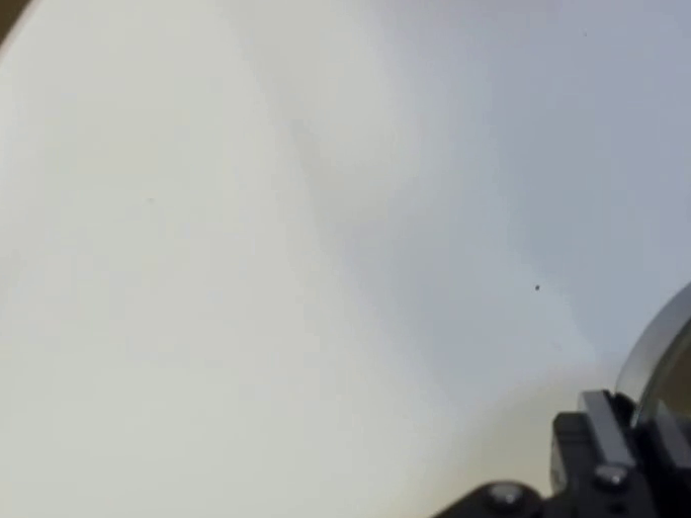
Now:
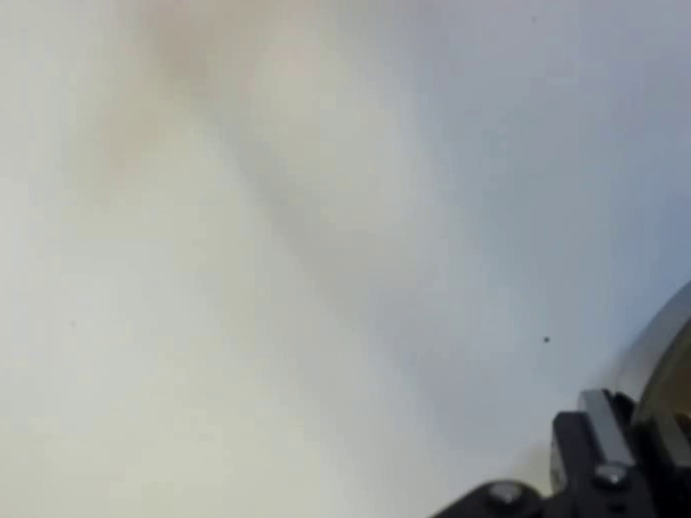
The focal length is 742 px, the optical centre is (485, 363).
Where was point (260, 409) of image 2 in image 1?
[293, 302]
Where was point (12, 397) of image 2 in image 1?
[80, 252]
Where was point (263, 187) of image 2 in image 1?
[339, 121]
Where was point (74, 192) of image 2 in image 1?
[178, 91]
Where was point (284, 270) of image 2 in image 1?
[340, 192]
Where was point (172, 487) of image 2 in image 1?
[201, 354]
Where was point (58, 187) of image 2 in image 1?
[165, 84]
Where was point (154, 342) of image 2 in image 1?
[216, 229]
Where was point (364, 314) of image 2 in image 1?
[397, 240]
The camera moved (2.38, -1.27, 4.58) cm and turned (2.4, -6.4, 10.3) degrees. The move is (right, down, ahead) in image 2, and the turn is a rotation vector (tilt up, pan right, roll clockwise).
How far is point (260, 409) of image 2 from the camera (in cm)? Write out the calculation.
In image 1: (293, 302)
Lens distortion: small
Without the rotation = (293, 302) rotated by (-2.4, 6.4, -10.3) degrees = (374, 361)
Disparity in x = 374 - 260 = 114 px
Pixels from centre = 374 - 485 = -111 px
Depth = (focal length * move right - pixels from centre * move ahead) / disparity = (742 * 2.38 - (-111) * 4.58) / 114 = (1765.96 - (-508.38)) / 114 = 2274.34 / 114 = 20.0 cm
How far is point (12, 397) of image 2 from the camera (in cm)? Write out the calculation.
In image 1: (80, 252)
Lens distortion: small
Without the rotation = (80, 252) rotated by (-2.4, 6.4, -10.3) degrees = (173, 351)
Disparity in x = 173 - 12 = 161 px
Pixels from centre = 173 - 485 = -312 px
Depth = (focal length * move right - pixels from centre * move ahead) / disparity = (742 * 2.38 - (-312) * 4.58) / 161 = (1765.96 - (-1428.96)) / 161 = 3194.92 / 161 = 19.8 cm
